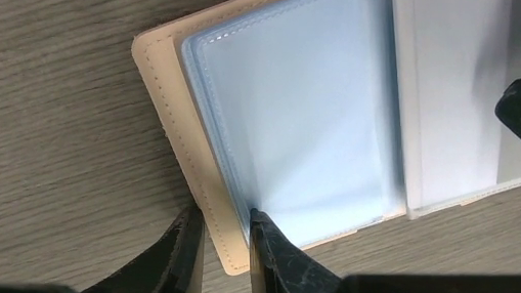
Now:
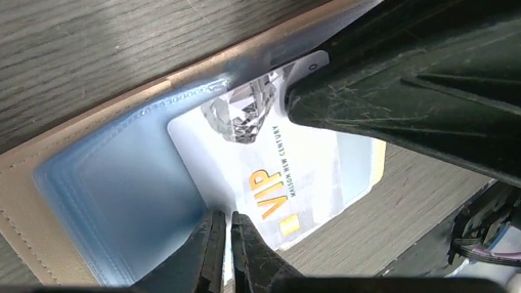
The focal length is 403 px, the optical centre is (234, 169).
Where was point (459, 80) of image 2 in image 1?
out of view
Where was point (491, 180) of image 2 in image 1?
out of view
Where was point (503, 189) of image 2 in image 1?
out of view
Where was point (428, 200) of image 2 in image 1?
out of view
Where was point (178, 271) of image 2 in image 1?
on the gripper
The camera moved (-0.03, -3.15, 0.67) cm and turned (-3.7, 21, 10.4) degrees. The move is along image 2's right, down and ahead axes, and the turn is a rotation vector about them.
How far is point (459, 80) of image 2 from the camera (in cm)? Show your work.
Match in image 1: out of view, so can't triangulate
Depth ≈ 10.6 cm
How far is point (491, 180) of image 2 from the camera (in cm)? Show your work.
Match in image 1: out of view, so can't triangulate
Depth ≈ 35.1 cm
